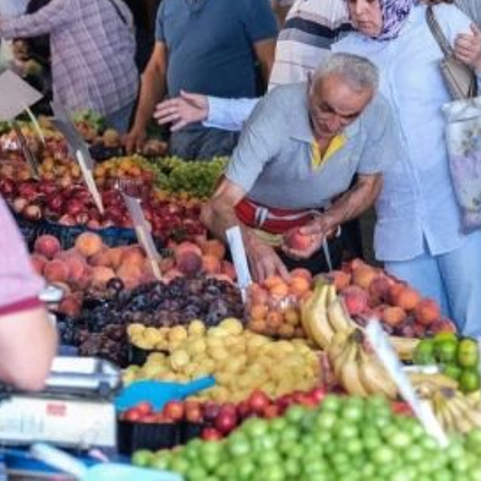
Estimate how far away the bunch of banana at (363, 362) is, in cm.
558.2
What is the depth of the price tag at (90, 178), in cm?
782.0
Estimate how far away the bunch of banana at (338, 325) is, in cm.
650.8
